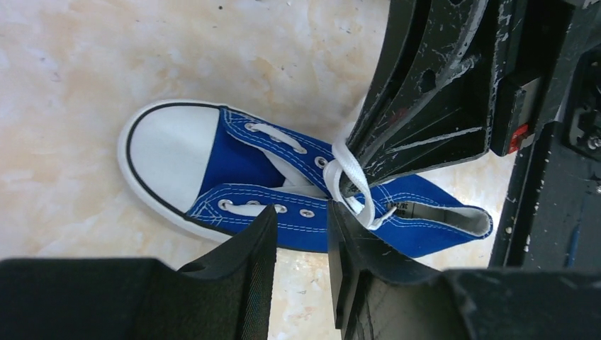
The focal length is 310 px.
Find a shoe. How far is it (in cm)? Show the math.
Pixel: (213, 163)
Edge pixels: (119, 140), (450, 246)
Size in the image = √((450 − 119)² + (246 − 140)²) = 348 px
True size ≈ 23.5 cm
Depth = focal length × true size ÷ size in the image = 310 × 23.5 ÷ 348 = 20.9 cm
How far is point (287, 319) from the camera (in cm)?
24.0
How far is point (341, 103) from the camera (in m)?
0.267
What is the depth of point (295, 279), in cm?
24.4
